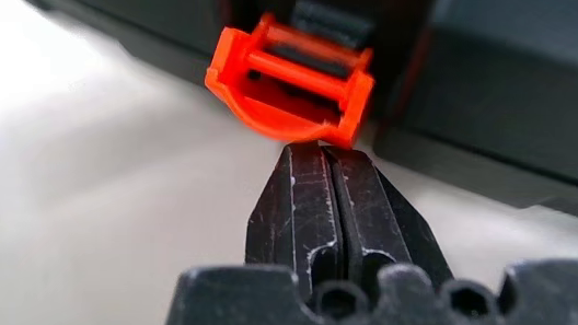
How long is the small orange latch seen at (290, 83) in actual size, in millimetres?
28 mm.
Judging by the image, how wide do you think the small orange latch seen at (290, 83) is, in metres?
0.019 m.
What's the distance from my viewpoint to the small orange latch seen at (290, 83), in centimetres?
8.3 cm.
